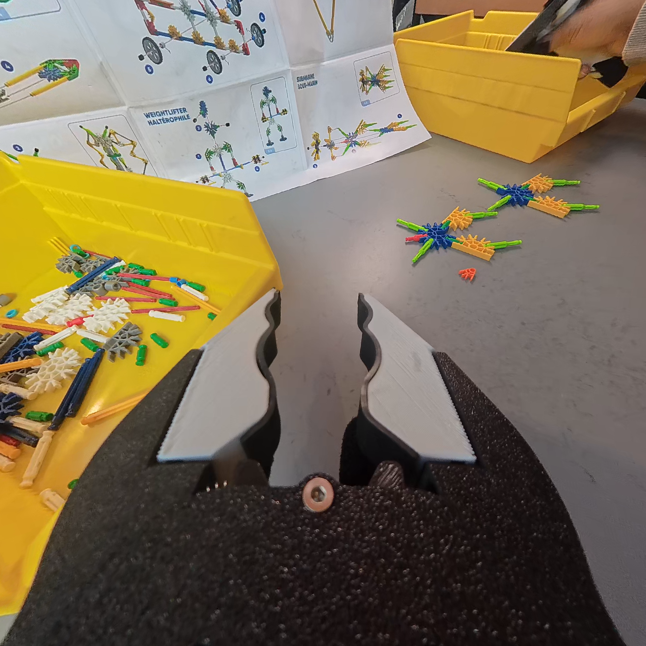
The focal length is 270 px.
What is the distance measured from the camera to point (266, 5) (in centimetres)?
29.1

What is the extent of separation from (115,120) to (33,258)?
170mm

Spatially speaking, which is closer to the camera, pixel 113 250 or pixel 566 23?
pixel 113 250

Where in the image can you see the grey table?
(454,349)

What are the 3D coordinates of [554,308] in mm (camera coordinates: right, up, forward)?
(191, 12, 223)

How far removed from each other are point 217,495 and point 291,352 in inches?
6.65

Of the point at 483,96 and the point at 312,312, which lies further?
the point at 483,96

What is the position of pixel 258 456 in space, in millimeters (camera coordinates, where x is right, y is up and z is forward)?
(-17, -35, 71)

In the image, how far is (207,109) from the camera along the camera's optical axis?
1.019 ft

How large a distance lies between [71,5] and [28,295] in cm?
25.8

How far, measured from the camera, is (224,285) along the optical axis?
24.8cm

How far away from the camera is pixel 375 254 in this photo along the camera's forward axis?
281 millimetres

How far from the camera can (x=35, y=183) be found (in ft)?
0.854

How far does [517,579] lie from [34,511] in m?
0.236

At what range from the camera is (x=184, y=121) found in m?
0.310

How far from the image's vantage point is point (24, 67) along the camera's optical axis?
23.0 cm

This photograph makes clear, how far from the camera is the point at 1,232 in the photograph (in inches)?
10.30

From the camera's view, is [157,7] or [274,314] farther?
[157,7]
